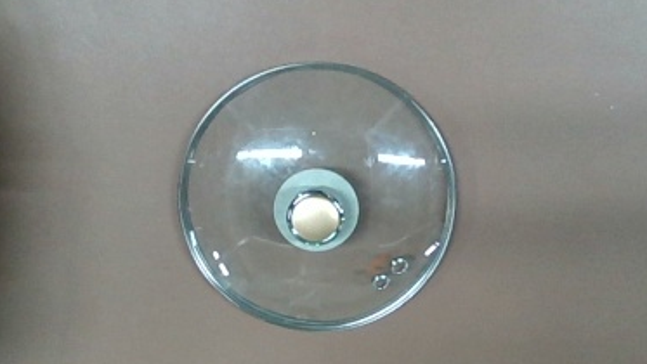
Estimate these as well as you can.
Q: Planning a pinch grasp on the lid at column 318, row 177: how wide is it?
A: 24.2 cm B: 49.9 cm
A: A
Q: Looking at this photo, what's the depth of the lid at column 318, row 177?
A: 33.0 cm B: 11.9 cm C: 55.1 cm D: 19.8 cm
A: C
